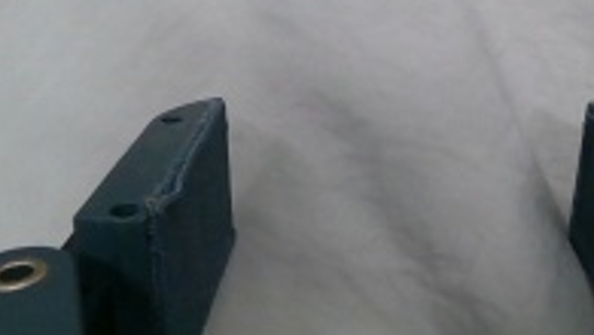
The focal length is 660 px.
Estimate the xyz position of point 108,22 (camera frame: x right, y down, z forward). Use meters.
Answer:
(-0.045, -0.035, 0.161)

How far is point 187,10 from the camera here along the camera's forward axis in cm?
16.0

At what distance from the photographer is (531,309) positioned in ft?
0.419

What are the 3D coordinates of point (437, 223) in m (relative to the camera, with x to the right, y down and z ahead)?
(0.030, 0.012, 0.139)

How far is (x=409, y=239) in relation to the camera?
14.1cm

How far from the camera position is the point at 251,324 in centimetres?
14.0

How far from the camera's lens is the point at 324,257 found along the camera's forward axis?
144 millimetres

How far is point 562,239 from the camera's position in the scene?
124 mm

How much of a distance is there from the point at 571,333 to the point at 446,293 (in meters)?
0.026

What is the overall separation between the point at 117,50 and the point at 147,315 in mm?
98

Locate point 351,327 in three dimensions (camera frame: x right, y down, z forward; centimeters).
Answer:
(1.2, 3.3, 13.9)

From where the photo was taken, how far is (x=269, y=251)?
0.469ft

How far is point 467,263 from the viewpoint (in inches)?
5.33

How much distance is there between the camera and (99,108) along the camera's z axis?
15.6cm
